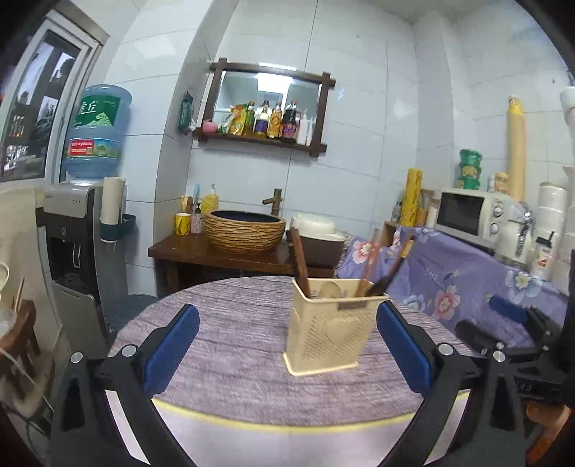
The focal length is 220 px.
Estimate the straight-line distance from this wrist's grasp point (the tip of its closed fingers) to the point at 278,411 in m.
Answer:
0.236

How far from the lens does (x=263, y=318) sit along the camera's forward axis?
1.591 ft

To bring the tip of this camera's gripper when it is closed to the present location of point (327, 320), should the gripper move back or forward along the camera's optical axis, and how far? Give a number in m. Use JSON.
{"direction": "forward", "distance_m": 0.169}

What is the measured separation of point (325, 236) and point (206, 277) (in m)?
0.692

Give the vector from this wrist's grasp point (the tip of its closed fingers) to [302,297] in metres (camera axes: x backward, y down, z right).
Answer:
(-0.156, 0.040, 0.020)

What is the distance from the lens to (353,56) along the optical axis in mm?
1097

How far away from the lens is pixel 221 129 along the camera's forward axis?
105.4 cm

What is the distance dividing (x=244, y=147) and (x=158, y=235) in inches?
27.27

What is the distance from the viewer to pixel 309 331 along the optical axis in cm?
29.9

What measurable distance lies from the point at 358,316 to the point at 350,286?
0.073 m

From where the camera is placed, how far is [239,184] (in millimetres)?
1238

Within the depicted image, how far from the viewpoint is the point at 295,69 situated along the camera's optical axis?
1097 mm

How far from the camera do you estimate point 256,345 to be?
1.272ft

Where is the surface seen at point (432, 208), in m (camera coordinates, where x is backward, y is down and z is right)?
(-1.074, -0.192, 0.837)

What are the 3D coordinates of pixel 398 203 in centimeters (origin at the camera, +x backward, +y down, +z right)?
(-134.9, -25.8, 75.1)

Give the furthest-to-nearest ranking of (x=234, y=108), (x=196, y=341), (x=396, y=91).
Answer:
(x=396, y=91), (x=234, y=108), (x=196, y=341)

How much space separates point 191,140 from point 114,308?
98.2 centimetres

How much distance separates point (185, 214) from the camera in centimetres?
109.3

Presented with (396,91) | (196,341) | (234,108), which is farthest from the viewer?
(396,91)

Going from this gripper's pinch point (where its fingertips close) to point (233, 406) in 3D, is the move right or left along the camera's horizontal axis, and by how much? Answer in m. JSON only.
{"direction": "left", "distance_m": 0.077}

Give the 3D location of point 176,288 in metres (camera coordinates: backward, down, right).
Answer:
(-0.868, 0.209, -0.490)

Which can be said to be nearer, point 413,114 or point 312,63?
point 312,63

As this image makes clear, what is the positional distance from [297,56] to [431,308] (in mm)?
1642

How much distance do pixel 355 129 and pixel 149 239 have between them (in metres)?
1.332

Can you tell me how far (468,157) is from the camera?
81.8cm

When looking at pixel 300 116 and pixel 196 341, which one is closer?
pixel 196 341
